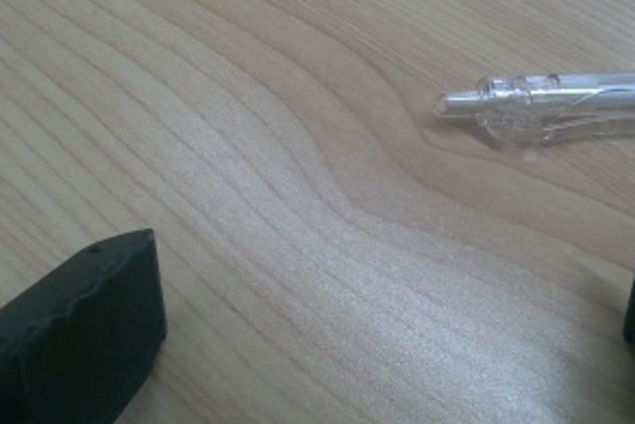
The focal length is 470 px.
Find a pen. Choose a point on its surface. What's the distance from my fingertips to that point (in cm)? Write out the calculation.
Where the fingertips would meet: pixel (388, 255), depth ≈ 11.2 cm
Pen: pixel (540, 107), depth ≈ 11.1 cm
Forward = object depth - fingertip depth = 11.1 - 11.2 = -0.1 cm
Right of the fingertips ≈ 3.6 cm
Down from the fingertips ≈ -3.5 cm
Straight-line distance = sqrt(forward^2 + right^2 + down^2) = sqrt((-0.1)^2 + 3.6^2 + (-3.5)^2) = 5.0 cm
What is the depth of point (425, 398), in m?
0.090
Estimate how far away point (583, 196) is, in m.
0.109
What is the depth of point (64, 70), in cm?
12.7
